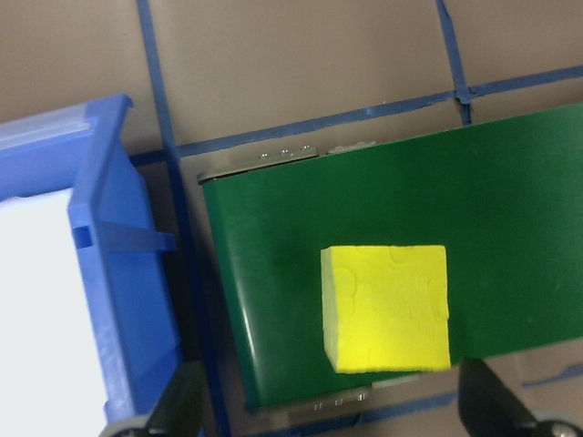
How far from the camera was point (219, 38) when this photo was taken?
34.6 centimetres

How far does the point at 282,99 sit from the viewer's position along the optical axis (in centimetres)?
34.4

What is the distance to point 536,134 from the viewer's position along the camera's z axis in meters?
0.271

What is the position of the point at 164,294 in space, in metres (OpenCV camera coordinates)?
(-0.096, 0.055, 0.309)

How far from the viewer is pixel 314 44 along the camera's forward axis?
0.345 metres

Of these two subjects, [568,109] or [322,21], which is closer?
[568,109]

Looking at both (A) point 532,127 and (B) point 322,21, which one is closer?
(A) point 532,127

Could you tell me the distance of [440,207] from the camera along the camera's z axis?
0.270m

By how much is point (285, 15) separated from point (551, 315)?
29.5cm

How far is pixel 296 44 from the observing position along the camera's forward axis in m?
0.345

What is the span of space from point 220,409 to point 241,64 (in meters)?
0.278

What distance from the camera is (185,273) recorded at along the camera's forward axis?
33.8 cm

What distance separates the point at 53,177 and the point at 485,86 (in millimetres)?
343

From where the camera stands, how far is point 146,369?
23.3 centimetres

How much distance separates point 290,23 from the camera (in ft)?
1.135

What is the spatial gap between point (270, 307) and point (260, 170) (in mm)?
88

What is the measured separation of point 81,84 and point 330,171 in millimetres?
226

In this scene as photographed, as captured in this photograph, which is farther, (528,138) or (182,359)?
(182,359)

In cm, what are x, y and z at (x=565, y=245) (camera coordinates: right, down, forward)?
(17.2, 1.7, 26.7)

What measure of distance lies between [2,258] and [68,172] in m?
0.082

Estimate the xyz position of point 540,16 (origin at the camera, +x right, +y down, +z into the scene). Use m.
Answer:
(0.203, -0.168, 0.348)
